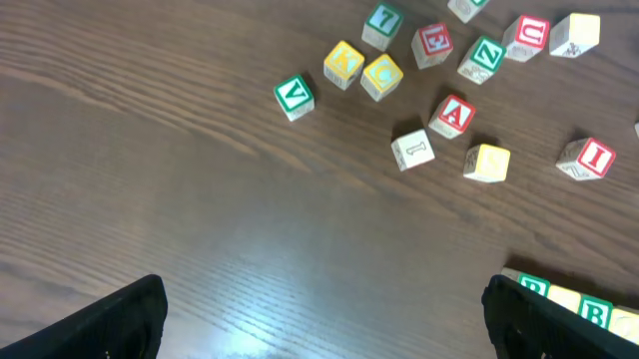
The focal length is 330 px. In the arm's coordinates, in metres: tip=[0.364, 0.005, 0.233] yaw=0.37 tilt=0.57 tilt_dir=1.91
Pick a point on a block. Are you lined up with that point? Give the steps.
Block: pixel (586, 159)
Going straight down, the gripper lands at: (315, 238)
Error right in the picture ≈ 0.262 m
Error up in the picture ≈ 0.080 m
Picture right, in the arm's axes = (cos(yaw), sin(yaw)) = (cos(0.37), sin(0.37)) = (0.932, 0.362)
Picture up, in the arm's axes = (-sin(yaw), cos(yaw)) = (-0.362, 0.932)
Move = error right × picture right + error up × picture up = 0.262 × (0.932, 0.362) + 0.080 × (-0.362, 0.932) = (0.215, 0.169) m
Target = tip + move = (0.364, 0.005) + (0.215, 0.169) = (0.579, 0.174) m
Distance to move = √(0.215² + 0.169²) = 0.273 m
Lined up (within 0.02 m)? 0.273 ≥ 0.02, so no
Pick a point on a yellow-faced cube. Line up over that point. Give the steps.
Yellow-faced cube: pixel (344, 60)
Going straight down, the gripper lands at: (315, 238)
Error right in the picture ≈ 0.027 m
Error up in the picture ≈ 0.176 m
Picture right, in the arm's axes = (cos(yaw), sin(yaw)) = (cos(0.37), sin(0.37)) = (0.932, 0.362)
Picture up, in the arm's axes = (-sin(yaw), cos(yaw)) = (-0.362, 0.932)
Move = error right × picture right + error up × picture up = 0.027 × (0.932, 0.362) + 0.176 × (-0.362, 0.932) = (-0.039, 0.174) m
Target = tip + move = (0.364, 0.005) + (-0.039, 0.174) = (0.325, 0.179) m
Distance to move = √((-0.039)² + 0.174²) = 0.178 m
Lined up before the move (within 0.02 m)? 0.178 ≥ 0.02, so no
